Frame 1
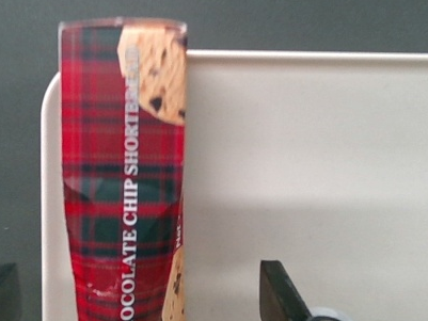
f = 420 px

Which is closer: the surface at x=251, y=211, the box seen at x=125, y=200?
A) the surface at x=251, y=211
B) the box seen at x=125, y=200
B) the box seen at x=125, y=200
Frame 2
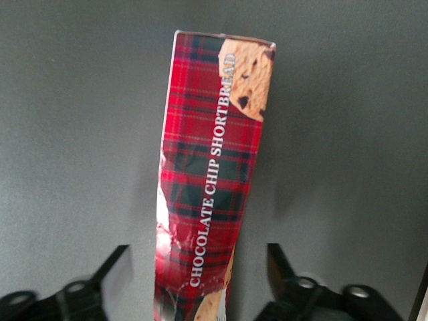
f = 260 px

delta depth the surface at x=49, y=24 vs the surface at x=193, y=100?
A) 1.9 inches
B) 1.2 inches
A) 1.9 inches
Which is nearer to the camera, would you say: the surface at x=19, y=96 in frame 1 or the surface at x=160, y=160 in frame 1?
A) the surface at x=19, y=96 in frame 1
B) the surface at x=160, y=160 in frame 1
B) the surface at x=160, y=160 in frame 1
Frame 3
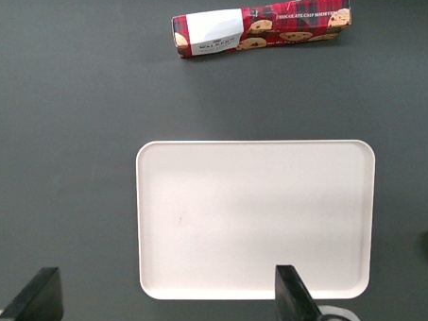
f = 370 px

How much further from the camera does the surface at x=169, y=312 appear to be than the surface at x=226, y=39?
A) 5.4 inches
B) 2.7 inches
A) 5.4 inches
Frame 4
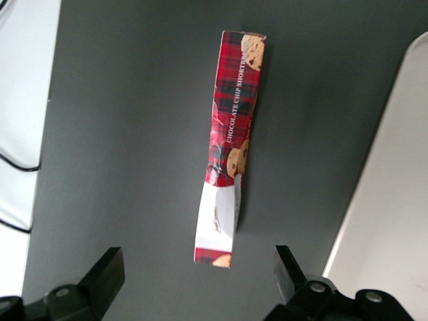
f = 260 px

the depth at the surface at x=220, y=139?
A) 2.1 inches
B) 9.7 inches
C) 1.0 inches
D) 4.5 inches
B) 9.7 inches
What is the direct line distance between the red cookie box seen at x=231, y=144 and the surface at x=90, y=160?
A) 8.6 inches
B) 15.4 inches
A) 8.6 inches
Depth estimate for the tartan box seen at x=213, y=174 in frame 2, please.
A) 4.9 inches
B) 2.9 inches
A) 4.9 inches
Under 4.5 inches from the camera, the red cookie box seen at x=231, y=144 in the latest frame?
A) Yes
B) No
B) No
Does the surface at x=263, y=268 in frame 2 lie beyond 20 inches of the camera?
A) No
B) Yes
A) No
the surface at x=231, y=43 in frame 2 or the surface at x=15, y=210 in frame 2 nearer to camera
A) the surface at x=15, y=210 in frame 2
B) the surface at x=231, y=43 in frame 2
B) the surface at x=231, y=43 in frame 2
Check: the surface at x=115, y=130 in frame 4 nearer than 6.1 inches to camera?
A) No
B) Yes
A) No
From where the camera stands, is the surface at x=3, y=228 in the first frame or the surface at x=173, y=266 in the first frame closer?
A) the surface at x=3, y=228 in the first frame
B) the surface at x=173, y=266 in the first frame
B) the surface at x=173, y=266 in the first frame
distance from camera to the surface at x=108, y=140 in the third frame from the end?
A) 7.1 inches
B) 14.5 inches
A) 7.1 inches
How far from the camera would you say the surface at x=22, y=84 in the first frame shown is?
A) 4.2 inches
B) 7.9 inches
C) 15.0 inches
B) 7.9 inches
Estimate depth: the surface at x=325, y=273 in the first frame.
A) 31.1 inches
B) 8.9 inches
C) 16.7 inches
B) 8.9 inches
